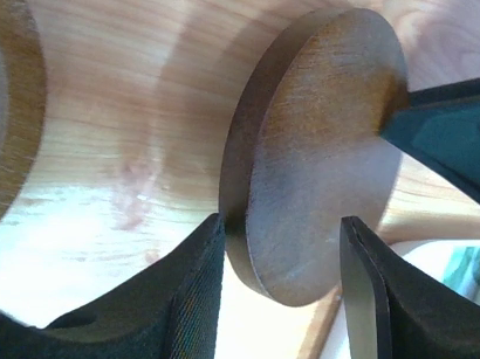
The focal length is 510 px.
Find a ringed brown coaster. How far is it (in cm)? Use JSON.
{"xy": [312, 164], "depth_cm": 17.6}
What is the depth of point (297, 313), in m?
0.25
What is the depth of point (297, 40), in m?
0.16
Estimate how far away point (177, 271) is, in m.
0.09
